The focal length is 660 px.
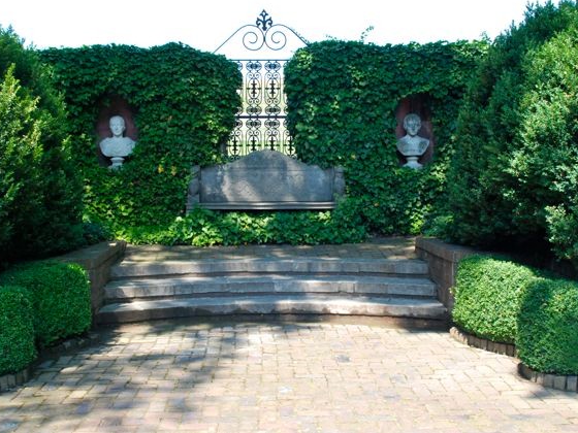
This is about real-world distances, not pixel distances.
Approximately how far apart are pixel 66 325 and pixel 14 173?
149 centimetres

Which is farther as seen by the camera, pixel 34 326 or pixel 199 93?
pixel 199 93

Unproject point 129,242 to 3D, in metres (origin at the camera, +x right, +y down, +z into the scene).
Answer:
(-2.46, 0.41, 10.12)

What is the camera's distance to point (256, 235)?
33.3ft

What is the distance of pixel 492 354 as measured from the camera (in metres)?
5.98

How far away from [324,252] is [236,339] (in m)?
3.08

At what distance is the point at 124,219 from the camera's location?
10.7m

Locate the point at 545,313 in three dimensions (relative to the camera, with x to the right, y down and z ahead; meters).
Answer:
(1.92, 0.73, 4.96)

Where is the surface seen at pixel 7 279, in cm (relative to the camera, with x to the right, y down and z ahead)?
(-241, 54, 561)

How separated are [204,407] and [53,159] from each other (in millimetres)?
3198

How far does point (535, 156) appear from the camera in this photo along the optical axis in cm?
540

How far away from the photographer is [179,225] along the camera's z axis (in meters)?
10.2

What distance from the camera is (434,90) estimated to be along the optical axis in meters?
11.0

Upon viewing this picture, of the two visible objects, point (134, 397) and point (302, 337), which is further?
point (302, 337)

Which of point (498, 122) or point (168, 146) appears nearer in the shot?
point (498, 122)

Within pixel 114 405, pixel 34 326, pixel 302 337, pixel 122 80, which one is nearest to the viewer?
pixel 114 405

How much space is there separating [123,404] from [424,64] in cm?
813

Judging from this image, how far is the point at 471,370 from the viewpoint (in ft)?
18.0

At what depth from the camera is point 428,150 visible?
11773 mm

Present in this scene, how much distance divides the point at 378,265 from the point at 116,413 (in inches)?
171

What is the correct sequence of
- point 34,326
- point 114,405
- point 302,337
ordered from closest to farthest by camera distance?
point 114,405
point 34,326
point 302,337

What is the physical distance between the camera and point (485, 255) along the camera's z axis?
6.56m

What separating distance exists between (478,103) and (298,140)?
441cm
